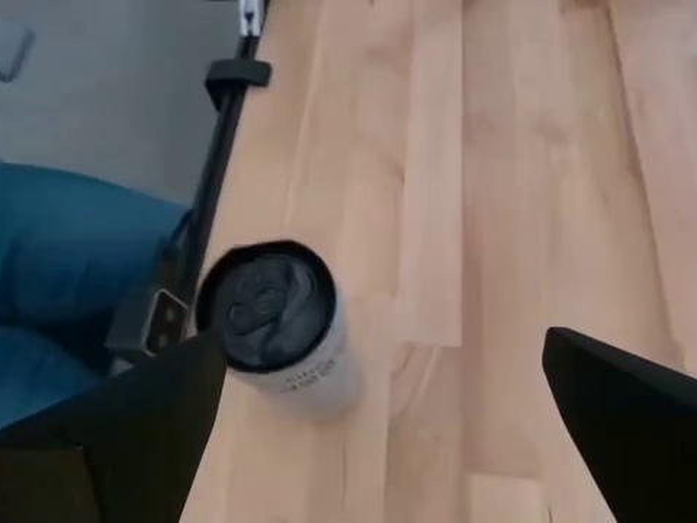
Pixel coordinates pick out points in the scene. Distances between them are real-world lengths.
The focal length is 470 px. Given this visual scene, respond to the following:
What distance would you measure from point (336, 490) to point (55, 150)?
159.4cm

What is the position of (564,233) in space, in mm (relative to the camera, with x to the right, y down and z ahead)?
(161, -21, 351)

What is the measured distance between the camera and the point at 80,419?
6.4cm

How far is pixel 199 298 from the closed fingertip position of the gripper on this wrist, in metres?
0.103

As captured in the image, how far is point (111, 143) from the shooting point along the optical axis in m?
1.479

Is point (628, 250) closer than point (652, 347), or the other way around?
point (652, 347)

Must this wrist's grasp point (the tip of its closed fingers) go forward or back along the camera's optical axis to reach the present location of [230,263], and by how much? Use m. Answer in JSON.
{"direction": "forward", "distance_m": 0.080}

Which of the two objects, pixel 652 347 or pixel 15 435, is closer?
pixel 15 435

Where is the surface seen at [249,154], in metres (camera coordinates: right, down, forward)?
(-0.086, -0.092, 0.405)

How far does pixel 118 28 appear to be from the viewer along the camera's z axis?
171.4 cm

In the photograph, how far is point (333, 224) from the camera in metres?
0.370

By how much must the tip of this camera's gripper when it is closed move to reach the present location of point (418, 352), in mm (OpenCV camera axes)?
(38, 43, 212)

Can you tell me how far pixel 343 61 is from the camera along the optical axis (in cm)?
44.3

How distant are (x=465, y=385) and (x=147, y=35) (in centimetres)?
183.1

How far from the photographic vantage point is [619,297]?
0.327m

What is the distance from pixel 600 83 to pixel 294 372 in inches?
15.30

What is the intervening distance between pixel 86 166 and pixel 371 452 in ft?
4.848

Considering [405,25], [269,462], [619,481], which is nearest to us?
[619,481]

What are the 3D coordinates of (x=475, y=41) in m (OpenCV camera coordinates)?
(0.120, -0.207, 0.442)

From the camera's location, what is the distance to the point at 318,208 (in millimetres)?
377

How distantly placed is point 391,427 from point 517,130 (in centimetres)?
26.3

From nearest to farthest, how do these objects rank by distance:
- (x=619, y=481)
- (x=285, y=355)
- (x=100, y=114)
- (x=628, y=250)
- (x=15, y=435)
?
1. (x=15, y=435)
2. (x=619, y=481)
3. (x=285, y=355)
4. (x=628, y=250)
5. (x=100, y=114)

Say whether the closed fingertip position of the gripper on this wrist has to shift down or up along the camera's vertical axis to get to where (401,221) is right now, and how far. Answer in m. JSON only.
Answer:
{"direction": "up", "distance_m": 0.050}

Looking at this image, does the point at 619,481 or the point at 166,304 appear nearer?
the point at 619,481

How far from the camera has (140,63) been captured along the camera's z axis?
1.626 metres

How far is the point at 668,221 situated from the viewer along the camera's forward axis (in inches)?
13.71

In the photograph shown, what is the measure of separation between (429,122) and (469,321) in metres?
0.179
